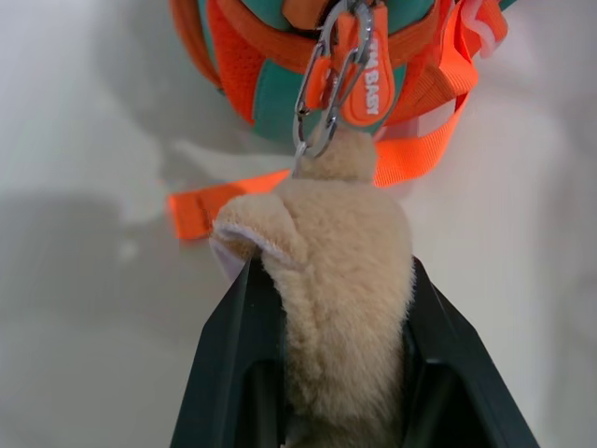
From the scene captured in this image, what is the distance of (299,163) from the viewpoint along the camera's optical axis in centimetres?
8.9

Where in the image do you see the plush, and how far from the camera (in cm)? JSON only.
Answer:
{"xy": [326, 299], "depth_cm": 6.2}

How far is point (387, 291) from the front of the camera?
6.3 centimetres

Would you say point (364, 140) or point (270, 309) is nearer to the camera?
point (270, 309)

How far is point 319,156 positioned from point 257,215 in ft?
0.087

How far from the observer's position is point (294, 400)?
0.062 m

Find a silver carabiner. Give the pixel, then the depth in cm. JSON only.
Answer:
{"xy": [326, 89], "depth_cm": 8.4}

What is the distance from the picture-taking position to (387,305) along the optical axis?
0.203ft

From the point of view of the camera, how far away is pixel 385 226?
0.232 feet

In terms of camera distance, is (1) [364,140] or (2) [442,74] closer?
(1) [364,140]

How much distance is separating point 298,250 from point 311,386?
0.023m

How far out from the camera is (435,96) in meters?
0.160

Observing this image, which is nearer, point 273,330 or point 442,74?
point 273,330

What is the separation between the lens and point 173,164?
0.527ft

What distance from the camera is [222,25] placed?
0.116 m

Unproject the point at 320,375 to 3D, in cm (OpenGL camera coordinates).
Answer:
(0.4, -2.5, -6.1)

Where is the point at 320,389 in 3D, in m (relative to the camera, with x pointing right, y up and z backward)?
(0.004, -0.027, -0.061)

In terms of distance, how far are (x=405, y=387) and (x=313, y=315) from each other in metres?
0.019
